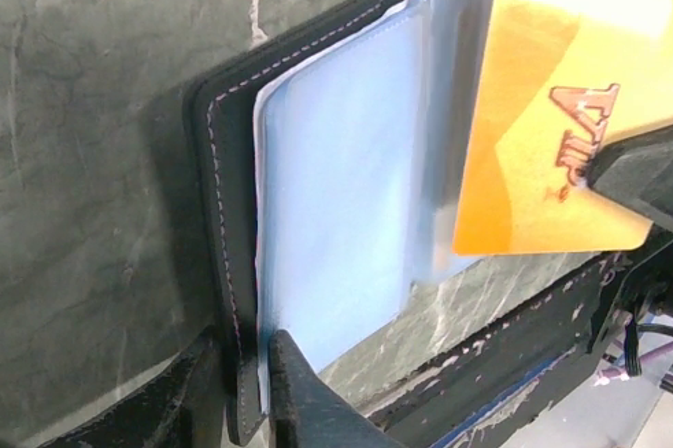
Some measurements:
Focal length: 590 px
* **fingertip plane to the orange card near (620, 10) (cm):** 4.3
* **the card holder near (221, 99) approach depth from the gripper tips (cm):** 0.7
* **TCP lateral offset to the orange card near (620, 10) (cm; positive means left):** -8.1
